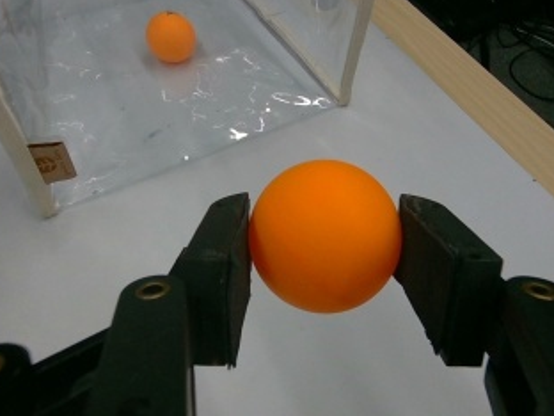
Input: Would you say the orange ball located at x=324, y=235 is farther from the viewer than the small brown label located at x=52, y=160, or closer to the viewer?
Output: closer
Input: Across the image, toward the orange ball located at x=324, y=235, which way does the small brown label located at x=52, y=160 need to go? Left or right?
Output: right
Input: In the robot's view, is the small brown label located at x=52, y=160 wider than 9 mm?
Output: yes
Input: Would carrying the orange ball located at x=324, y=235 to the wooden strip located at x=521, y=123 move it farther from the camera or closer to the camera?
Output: farther
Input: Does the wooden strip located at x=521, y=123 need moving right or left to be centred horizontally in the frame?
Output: left
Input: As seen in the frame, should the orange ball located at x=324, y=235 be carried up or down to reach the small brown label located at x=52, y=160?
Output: up
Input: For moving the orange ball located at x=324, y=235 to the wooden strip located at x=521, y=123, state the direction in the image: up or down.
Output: up
